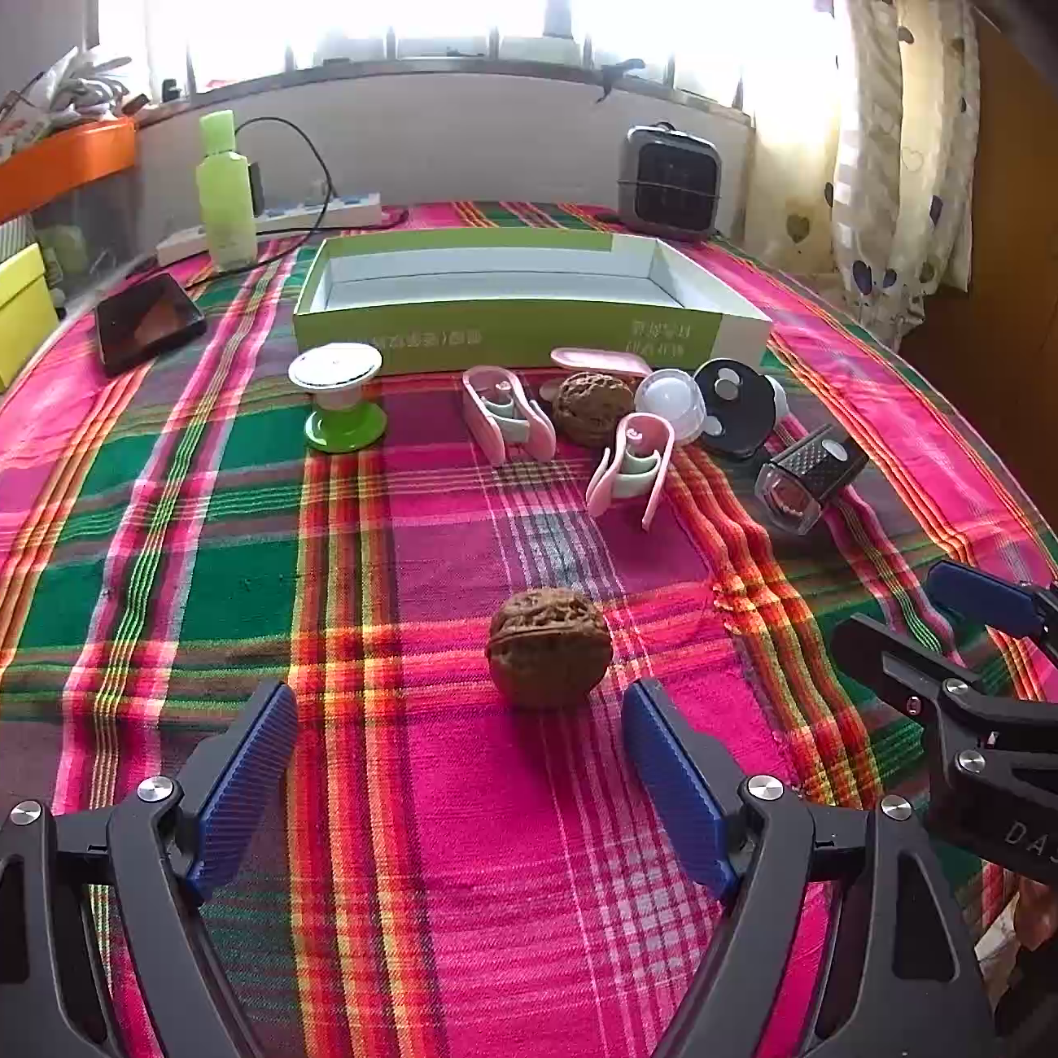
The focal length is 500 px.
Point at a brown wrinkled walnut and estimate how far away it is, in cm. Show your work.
Pixel: (548, 640)
Opposite edges: (549, 588), (549, 708)
Size in the image = 708 - 588 = 120 px
Actual size ~ 2.8 cm
Distance from the camera = focal length * actual size / size in the image = 500 * 2.8 / 120 = 11.7 cm
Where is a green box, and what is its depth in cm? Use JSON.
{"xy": [548, 273], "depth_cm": 31.2}
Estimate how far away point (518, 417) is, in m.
0.18
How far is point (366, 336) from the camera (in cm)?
19.8
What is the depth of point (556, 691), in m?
0.11
